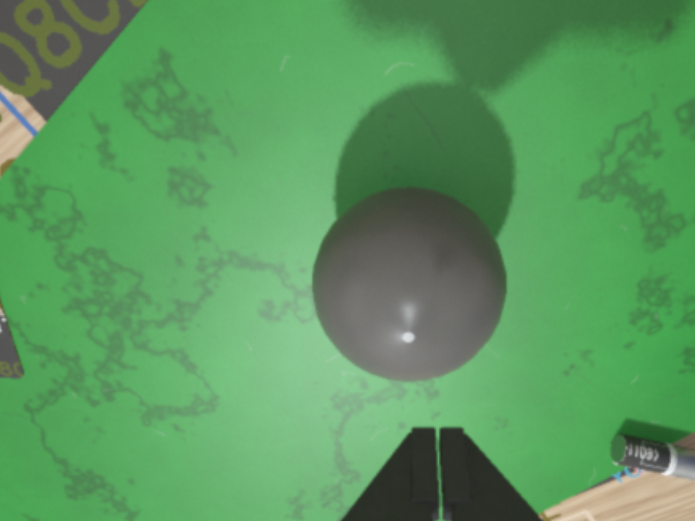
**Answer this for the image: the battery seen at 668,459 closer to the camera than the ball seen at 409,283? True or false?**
False

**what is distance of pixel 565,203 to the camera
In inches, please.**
7.9 inches

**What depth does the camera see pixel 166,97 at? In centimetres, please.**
20.3 centimetres

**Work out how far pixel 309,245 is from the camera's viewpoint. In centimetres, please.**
22.0 centimetres

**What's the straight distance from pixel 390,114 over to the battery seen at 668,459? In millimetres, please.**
193 millimetres

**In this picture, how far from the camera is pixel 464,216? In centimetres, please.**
16.8 centimetres

